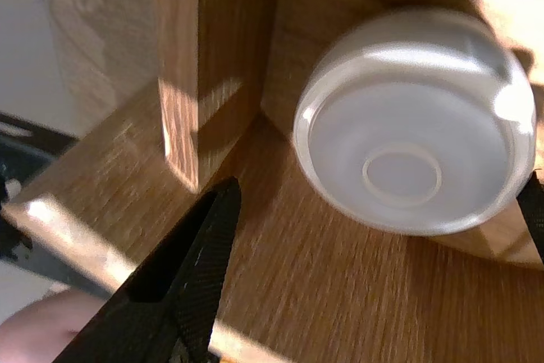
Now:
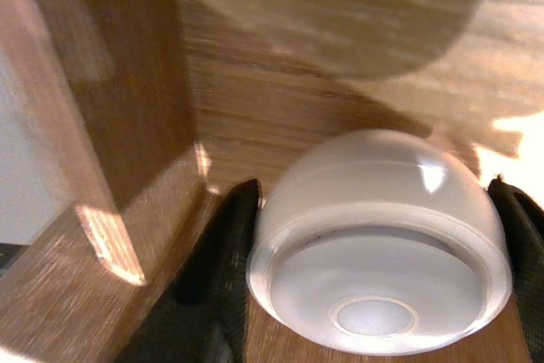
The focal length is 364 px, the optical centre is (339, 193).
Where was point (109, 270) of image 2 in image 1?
[169, 168]
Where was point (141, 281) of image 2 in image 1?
[196, 187]
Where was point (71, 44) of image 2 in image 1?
out of view
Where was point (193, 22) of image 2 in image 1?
out of view
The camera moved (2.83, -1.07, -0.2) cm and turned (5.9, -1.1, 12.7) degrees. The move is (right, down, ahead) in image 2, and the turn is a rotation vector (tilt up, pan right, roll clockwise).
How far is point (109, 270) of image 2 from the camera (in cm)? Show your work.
Same point in image 1: (169, 168)
Lens distortion: small
With the camera's turn undone = (169, 168) rotated by (-5.9, 1.1, -12.7) degrees = (180, 242)
Disparity in x = 180 − 109 = 71 px
Pixels from centre = 180 − 339 = -159 px
Depth = (focal length × move right − pixels from centre × move ahead) ÷ disparity = (364 × 2.83 − (-159) × (-0.2)) ÷ 71 = (1030.12 − 31.8) ÷ 71 = 998.32 ÷ 71 = 14.1 cm
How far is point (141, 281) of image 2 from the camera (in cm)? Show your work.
Same point in image 1: (196, 187)
Lens distortion: small
With the camera's turn undone = (196, 187) rotated by (-5.9, 1.1, -12.7) degrees = (209, 255)
Disparity in x = 209 − 141 = 68 px
Pixels from centre = 209 − 339 = -130 px
Depth = (focal length × move right − pixels from centre × move ahead) ÷ disparity = (364 × 2.83 − (-130) × (-0.2)) ÷ 68 = (1030.12 − 26) ÷ 68 = 1004.12 ÷ 68 = 14.8 cm
